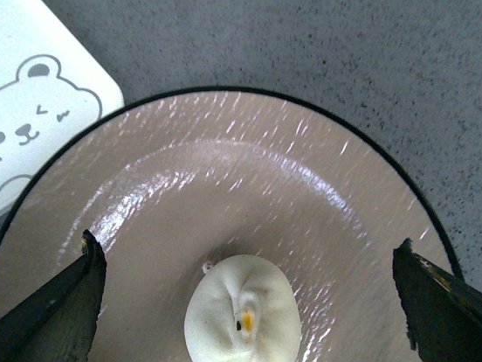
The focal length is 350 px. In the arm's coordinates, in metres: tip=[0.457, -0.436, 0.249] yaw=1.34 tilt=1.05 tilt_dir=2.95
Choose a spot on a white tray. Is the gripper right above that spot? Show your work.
White tray: pixel (20, 87)
Spot straight below the gripper: (240, 298)
Gap right in the picture ≈ -0.151 m
Gap up in the picture ≈ 0.149 m
Picture right, in the arm's axes = (cos(yaw), sin(yaw)) = (cos(1.34), sin(1.34)) = (0.229, 0.973)
Picture up, in the arm's axes = (-sin(yaw), cos(yaw)) = (-0.973, 0.229)
Move = gap right × picture right + gap up × picture up = -0.151 × (0.229, 0.973) + 0.149 × (-0.973, 0.229) = (-0.180, -0.113) m
New position = tip + move = (0.457, -0.436) + (-0.180, -0.113) = (0.277, -0.549) m
Length of the move = √((-0.180)² + (-0.113)²) = 0.213 m
Lined up (within 0.02 m)? 0.213 ≥ 0.02, so no
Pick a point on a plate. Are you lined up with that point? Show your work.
Plate: pixel (191, 178)
Spot straight below the gripper: (240, 298)
Gap right in the picture ≈ -0.025 m
Gap up in the picture ≈ 0.066 m
Picture right, in the arm's axes = (cos(yaw), sin(yaw)) = (cos(1.34), sin(1.34)) = (0.229, 0.973)
Picture up, in the arm's axes = (-sin(yaw), cos(yaw)) = (-0.973, 0.229)
Move = gap right × picture right + gap up × picture up = -0.025 × (0.229, 0.973) + 0.066 × (-0.973, 0.229) = (-0.070, -0.009) m
New position = tip + move = (0.457, -0.436) + (-0.070, -0.009) = (0.387, -0.445) m
Length of the move = √((-0.070)² + (-0.009)²) = 0.071 m
Lined up (within 0.02 m)? 0.071 ≥ 0.02, so no
